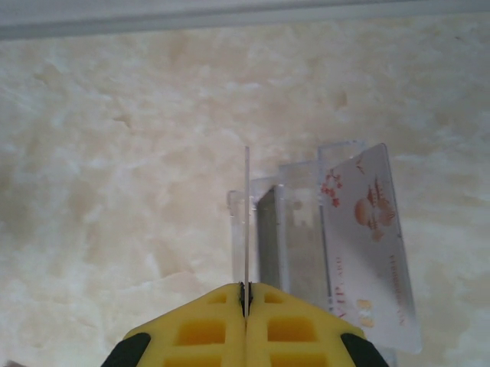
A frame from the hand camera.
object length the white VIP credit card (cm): 8.6
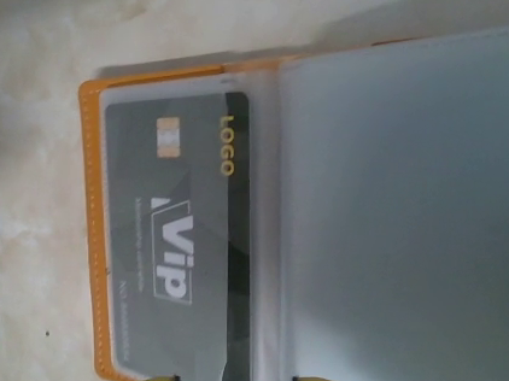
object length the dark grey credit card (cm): 8.0
